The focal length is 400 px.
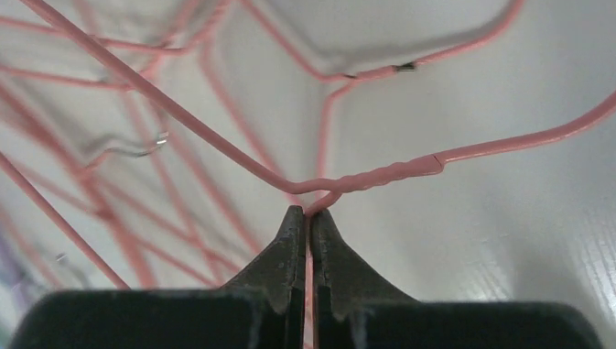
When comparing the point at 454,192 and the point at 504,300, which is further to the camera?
the point at 454,192

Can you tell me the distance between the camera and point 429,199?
0.735 ft

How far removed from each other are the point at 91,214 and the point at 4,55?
126 mm

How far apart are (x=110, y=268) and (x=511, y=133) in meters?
0.311

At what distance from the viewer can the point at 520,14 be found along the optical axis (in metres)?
0.177

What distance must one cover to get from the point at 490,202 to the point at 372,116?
0.080 metres

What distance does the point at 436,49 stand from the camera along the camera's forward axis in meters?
0.192

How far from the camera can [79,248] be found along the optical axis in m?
0.328

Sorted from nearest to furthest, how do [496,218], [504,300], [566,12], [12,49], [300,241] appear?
[504,300] < [300,241] < [566,12] < [496,218] < [12,49]

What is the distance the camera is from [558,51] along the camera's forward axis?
0.178 metres

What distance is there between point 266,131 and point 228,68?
0.140ft

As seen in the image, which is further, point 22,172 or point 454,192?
point 22,172

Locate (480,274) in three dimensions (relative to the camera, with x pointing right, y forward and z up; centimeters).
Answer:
(10.3, 23.3, -5.9)

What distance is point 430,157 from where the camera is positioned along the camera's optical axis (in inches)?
8.44

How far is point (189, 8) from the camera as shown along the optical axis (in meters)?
0.220

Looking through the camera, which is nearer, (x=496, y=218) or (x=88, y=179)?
(x=496, y=218)

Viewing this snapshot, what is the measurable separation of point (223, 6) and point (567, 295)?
25.3 cm

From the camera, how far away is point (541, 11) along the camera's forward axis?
174 millimetres

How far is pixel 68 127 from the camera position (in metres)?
0.280

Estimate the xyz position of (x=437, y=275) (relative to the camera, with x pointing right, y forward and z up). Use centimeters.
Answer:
(7.9, 24.2, -6.2)

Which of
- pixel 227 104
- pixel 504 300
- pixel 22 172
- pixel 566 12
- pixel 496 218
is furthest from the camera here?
pixel 22 172

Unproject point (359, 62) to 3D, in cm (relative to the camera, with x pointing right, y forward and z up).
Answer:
(2.7, 20.6, 5.9)

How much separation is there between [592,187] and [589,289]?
63 millimetres
